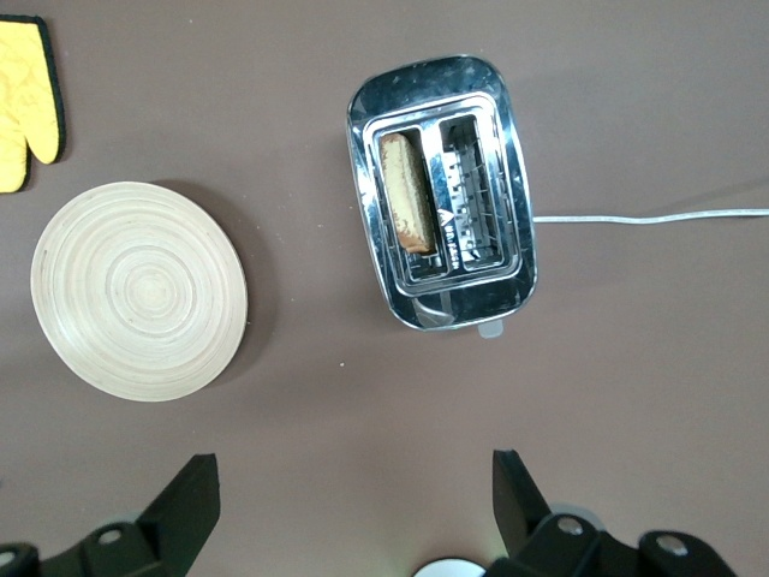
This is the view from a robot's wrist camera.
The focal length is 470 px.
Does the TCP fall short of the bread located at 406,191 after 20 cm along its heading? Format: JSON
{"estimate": true}
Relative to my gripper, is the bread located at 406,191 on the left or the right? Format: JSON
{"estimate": "right"}
